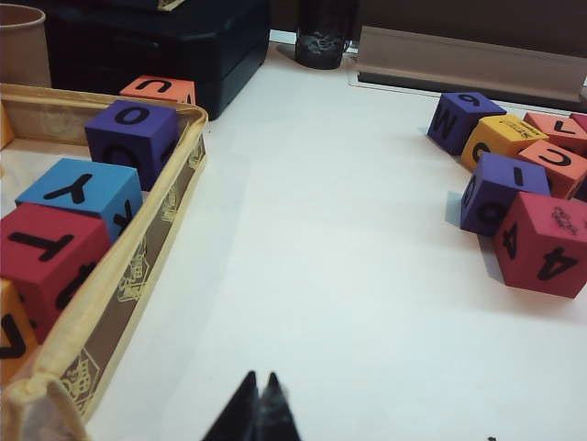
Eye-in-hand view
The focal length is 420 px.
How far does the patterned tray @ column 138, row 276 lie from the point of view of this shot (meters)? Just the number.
0.248
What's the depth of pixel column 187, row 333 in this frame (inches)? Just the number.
9.4
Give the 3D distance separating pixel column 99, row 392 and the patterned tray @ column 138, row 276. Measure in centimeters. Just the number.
6.7
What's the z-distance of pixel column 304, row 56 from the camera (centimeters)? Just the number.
63.0
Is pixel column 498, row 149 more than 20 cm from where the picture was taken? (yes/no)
yes
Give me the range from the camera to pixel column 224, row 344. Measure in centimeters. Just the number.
23.7
